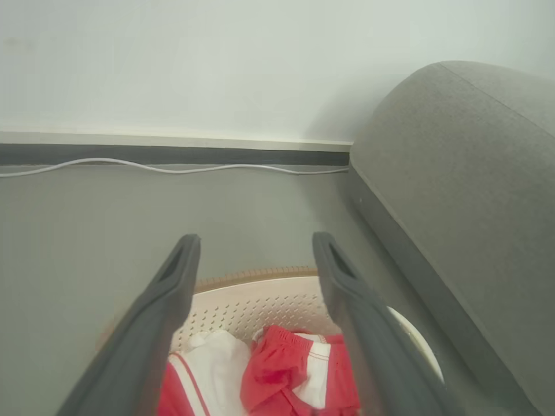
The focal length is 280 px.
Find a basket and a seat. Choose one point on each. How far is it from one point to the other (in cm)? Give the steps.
Basket: pixel (262, 300), depth ~ 33.7 cm
Seat: pixel (499, 201), depth ~ 35.1 cm
Offset in the image plane ~ 32.5 cm
Depth offset = 35.1 - 33.7 = 1.4 cm
Total distance = sqrt(offset in the image plane**2 + depth offset**2) = sqrt(32.5**2 + 1.4**2) = 32.5 cm
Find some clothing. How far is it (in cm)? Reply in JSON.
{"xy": [291, 370], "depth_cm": 27.8}
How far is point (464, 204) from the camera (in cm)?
39.0
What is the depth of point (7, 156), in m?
0.47
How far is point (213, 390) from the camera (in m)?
0.28
